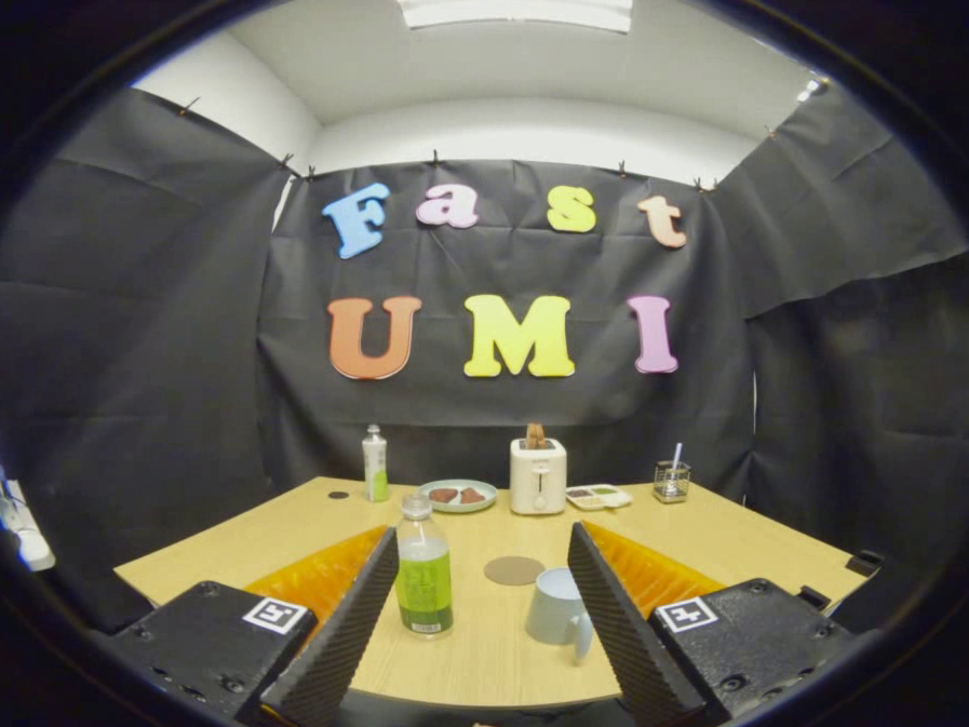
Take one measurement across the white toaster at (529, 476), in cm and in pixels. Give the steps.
Actual span ≈ 12.3 cm
Edges: (510, 476), (565, 476)
Apparent span = 565 - 510 = 55 px
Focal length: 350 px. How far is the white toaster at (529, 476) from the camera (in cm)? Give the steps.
Distance from the camera = focal length * actual span / apparent span = 350 * 12.3 / 55 = 78.3 cm
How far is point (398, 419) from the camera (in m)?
1.045
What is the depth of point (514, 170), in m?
1.115
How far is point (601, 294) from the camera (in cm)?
108.0
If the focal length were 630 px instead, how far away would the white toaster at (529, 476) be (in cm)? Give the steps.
Distance from the camera = focal length * actual span / apparent span = 630 * 12.3 / 55 = 140.9 cm
